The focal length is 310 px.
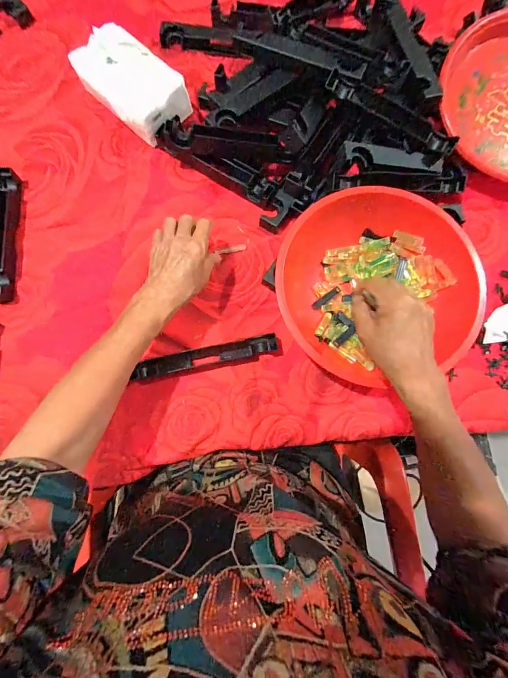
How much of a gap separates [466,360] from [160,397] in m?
0.429

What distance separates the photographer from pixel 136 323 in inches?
13.14

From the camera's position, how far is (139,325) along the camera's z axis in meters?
0.333

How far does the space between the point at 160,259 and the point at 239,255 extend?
137 mm

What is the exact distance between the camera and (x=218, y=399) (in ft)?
1.385

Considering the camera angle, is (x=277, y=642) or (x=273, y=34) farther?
(x=273, y=34)

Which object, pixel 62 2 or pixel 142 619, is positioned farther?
pixel 62 2

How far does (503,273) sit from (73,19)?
0.820 metres

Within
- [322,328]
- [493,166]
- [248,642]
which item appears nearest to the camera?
[248,642]

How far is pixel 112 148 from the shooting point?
0.481m

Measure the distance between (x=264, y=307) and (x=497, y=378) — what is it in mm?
342

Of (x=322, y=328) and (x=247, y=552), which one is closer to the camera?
(x=247, y=552)

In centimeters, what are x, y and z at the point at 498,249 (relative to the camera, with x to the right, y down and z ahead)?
(36.1, -13.3, 46.2)

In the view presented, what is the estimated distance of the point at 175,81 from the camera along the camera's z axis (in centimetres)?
43.4

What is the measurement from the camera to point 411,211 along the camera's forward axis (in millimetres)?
415

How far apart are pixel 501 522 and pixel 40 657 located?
381 millimetres

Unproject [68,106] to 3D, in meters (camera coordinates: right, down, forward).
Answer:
(-0.307, -0.384, 0.499)

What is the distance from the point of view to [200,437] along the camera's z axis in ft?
1.362

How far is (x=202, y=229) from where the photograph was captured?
0.371 meters

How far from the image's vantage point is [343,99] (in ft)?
1.417

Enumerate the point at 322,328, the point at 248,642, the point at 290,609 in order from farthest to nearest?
1. the point at 322,328
2. the point at 290,609
3. the point at 248,642

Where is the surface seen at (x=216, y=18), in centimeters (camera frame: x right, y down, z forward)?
(-6.4, -54.8, 51.5)
